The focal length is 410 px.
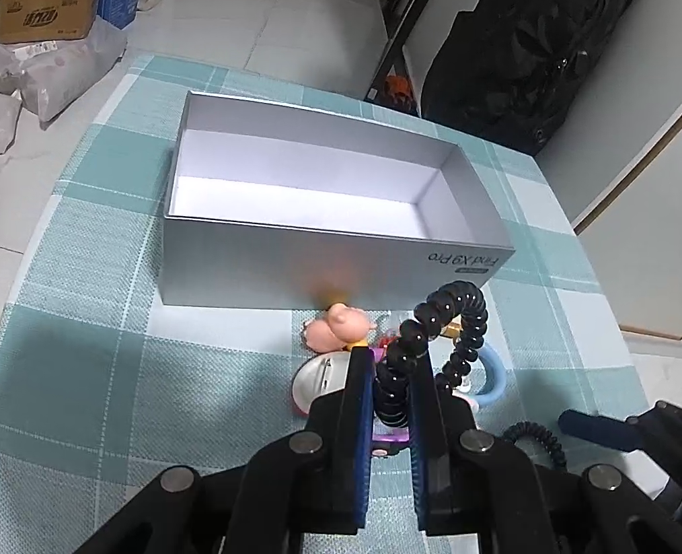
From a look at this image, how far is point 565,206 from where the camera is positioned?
548mm

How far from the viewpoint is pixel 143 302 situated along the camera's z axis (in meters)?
0.192

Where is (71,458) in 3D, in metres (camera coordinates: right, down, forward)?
(-0.117, 0.077, 0.137)

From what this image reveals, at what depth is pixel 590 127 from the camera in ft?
1.648

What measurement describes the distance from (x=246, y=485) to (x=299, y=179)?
225mm

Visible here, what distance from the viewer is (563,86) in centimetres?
48.4

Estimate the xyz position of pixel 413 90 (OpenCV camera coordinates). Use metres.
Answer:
(0.223, -0.592, 1.211)

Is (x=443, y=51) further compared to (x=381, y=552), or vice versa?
(x=443, y=51)

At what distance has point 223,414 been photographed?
0.176 metres

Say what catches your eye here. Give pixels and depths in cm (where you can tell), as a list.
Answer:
- black backpack (536, 38): 44.7 cm
- open silver box (321, 266): 19.3 cm
- black spiral hair tie (459, 317)

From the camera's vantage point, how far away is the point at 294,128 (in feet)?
0.777

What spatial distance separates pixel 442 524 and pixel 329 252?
0.135 m

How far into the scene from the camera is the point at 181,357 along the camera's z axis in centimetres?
18.4

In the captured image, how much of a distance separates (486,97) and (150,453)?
1.963 ft

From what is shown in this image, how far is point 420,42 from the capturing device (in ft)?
4.076

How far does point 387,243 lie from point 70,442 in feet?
0.560

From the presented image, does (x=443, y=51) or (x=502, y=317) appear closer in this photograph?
(x=502, y=317)

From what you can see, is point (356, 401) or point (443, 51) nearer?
point (356, 401)
